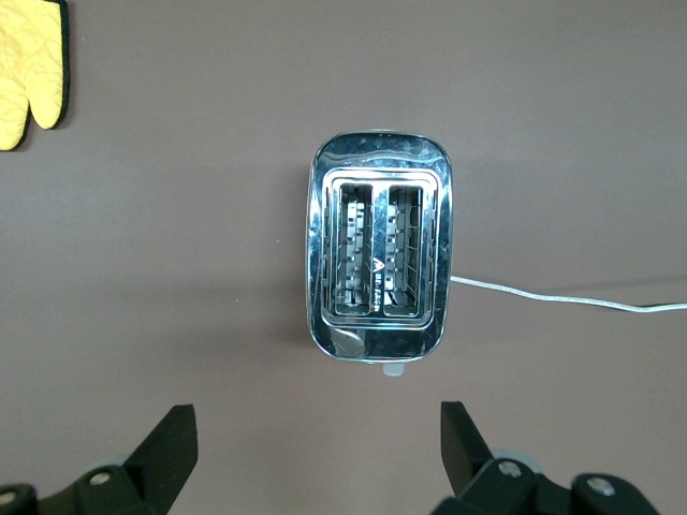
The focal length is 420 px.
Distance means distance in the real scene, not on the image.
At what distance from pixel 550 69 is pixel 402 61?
8.39 inches

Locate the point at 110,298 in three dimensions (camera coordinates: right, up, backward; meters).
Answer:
(-0.360, -0.060, -0.628)

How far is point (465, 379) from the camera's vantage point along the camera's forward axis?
633 mm

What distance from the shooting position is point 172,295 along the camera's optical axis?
627 mm

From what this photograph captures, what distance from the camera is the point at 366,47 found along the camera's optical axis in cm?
59.2

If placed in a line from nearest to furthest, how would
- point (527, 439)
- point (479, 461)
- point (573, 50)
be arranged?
point (479, 461) → point (573, 50) → point (527, 439)

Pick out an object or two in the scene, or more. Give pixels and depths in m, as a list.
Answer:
- toaster (379, 258): 0.442 m

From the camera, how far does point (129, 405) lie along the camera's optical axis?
64.3 cm

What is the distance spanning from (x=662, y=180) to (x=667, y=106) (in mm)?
105

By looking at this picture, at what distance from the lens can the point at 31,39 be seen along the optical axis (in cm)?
58.0

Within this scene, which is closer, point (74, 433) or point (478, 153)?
point (478, 153)

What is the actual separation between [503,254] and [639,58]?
33.7 centimetres

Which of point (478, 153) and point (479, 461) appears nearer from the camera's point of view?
point (479, 461)

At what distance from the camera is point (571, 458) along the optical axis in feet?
2.106

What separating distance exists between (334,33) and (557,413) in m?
0.660

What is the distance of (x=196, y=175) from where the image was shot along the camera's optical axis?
612 mm

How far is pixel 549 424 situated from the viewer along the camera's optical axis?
63.8 centimetres

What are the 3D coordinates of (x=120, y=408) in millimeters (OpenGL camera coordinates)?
(-352, -233, -644)
